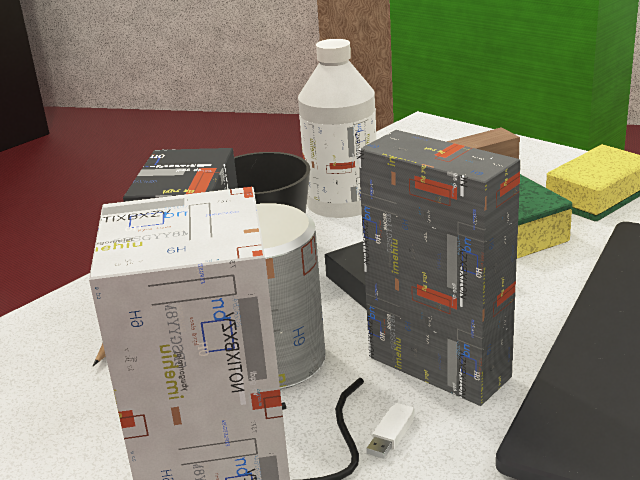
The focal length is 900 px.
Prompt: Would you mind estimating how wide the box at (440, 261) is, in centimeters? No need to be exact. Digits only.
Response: 10

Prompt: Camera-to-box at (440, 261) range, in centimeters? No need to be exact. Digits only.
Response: 56

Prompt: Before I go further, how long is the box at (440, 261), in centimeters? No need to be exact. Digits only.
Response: 16

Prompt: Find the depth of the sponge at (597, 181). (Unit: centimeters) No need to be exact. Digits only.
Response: 79

